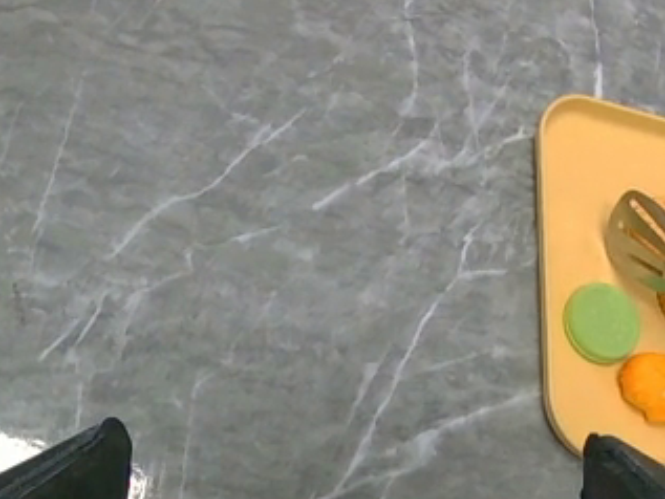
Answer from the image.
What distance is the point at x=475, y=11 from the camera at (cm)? 51.4
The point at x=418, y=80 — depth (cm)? 47.8
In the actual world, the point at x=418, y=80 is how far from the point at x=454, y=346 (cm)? 15.8
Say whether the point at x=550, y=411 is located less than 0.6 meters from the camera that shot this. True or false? true
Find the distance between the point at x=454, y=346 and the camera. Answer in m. 0.415
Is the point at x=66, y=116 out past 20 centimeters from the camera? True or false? true
